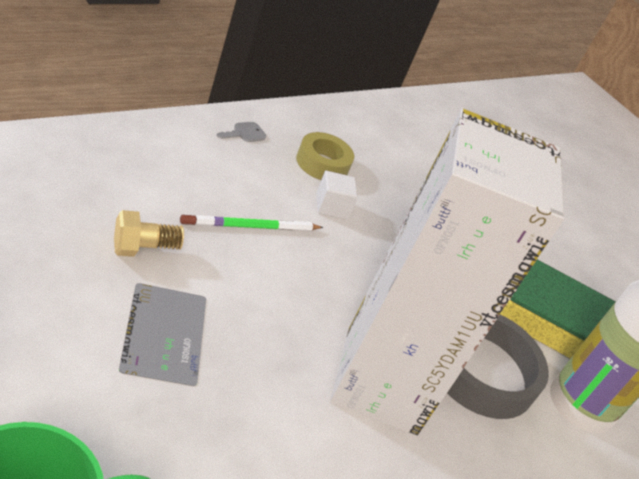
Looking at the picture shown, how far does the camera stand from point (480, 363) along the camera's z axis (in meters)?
0.68

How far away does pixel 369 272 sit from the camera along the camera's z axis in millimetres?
719

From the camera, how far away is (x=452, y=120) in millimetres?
964

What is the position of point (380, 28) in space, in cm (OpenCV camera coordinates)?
(17.9, -61.9, 244.4)

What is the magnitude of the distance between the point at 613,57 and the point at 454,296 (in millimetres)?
763

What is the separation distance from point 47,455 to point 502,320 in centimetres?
39.6

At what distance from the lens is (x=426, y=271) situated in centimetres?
51.0

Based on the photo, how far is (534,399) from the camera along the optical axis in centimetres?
64.3

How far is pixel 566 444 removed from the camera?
0.64 metres

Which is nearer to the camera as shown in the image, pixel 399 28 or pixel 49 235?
pixel 49 235

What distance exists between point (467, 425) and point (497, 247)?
0.19 metres

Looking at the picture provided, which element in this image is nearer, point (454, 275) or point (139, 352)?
point (454, 275)

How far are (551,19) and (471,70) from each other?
948 millimetres

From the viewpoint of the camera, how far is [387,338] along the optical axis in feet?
1.80

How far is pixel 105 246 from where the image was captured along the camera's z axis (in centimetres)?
64.2

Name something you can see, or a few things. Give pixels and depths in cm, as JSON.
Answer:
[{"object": "box", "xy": [450, 270], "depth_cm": 50.6}]

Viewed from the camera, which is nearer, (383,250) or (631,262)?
(383,250)

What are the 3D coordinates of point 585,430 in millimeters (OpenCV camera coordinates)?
(210, 152, 661)
